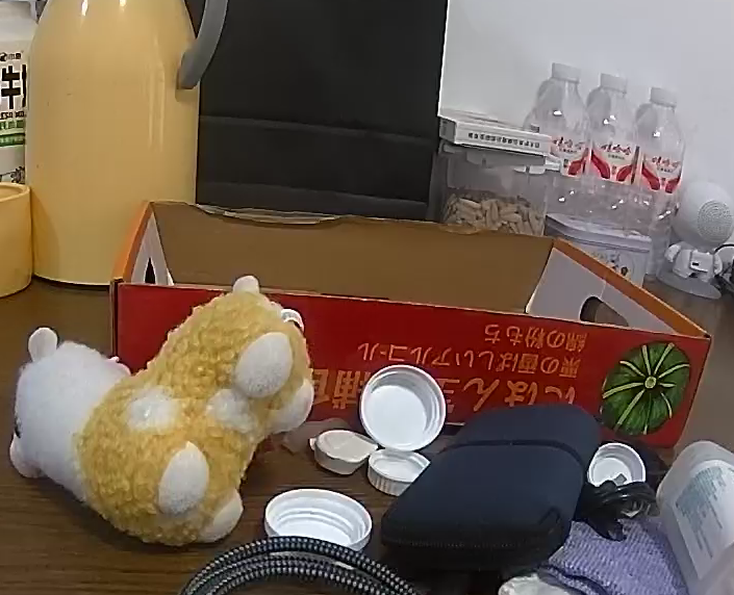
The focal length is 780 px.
**Question:** What depth does the camera see the spot at (79, 403) at in mm? No need to be exact. Use a full sentence.
**Answer:** The camera sees the spot at (79, 403) at a depth of 292 millimeters.

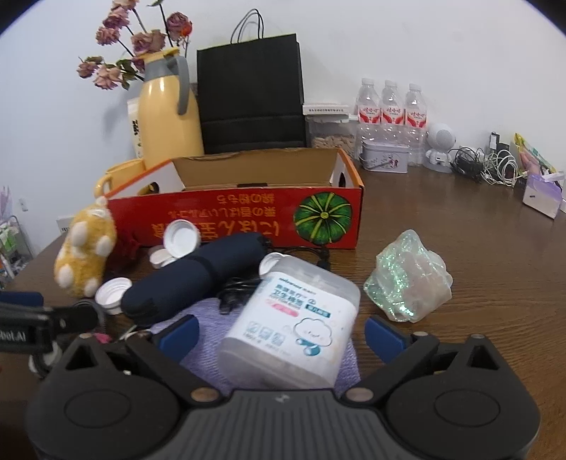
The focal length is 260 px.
**Question:** What depth does the camera see the spot at (253, 356) at in mm? No need to be exact. Use a full sentence.
**Answer:** The camera sees the spot at (253, 356) at a depth of 121 millimeters.

